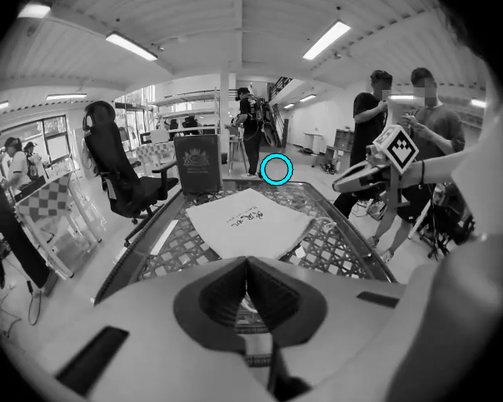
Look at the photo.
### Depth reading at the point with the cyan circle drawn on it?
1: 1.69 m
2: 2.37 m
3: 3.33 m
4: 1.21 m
3: 3.33 m

